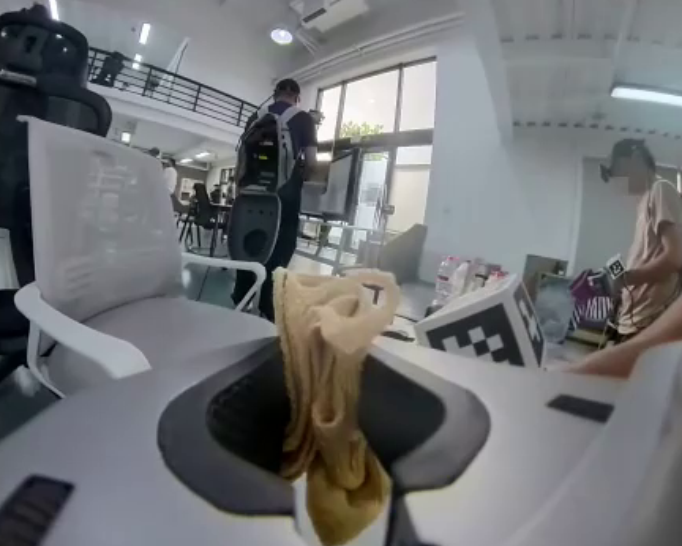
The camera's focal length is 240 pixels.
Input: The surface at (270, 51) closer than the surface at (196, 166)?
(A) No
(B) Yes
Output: (B) Yes
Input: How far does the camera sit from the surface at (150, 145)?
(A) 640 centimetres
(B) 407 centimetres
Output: (B) 407 centimetres
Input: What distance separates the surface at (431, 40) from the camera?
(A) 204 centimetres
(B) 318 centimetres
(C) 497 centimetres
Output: (B) 318 centimetres
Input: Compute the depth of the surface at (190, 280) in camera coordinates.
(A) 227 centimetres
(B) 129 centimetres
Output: (A) 227 centimetres
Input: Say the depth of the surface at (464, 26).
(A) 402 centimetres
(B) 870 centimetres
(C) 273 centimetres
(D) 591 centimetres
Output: (C) 273 centimetres
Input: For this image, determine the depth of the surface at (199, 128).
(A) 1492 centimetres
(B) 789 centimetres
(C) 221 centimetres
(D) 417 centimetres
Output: (D) 417 centimetres
